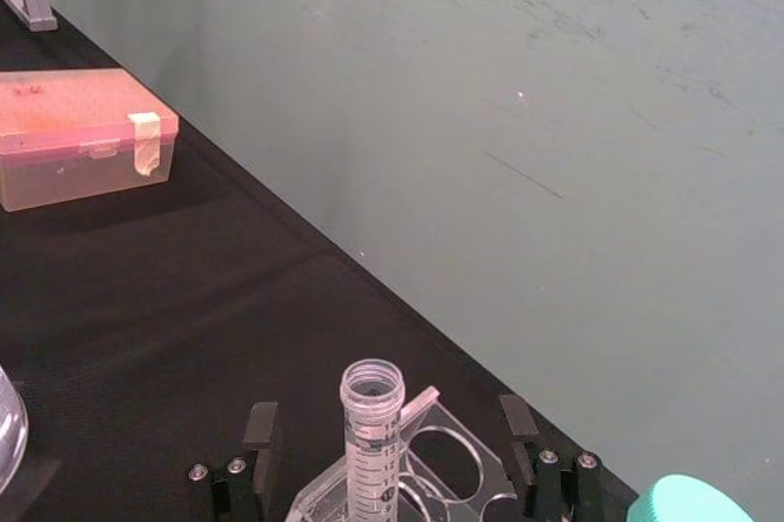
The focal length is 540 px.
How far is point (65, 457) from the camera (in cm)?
23.1
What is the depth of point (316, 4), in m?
0.796
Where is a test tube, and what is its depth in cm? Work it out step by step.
Position in the image: (371, 440)
Opposite edges: (345, 443), (400, 443)
Size in the image = 400 - 345 = 55 px
True size ≈ 1.6 cm
Distance from the camera = focal length * true size / size in the image = 540 * 1.6 / 55 = 15.7 cm
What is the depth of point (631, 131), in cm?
57.2
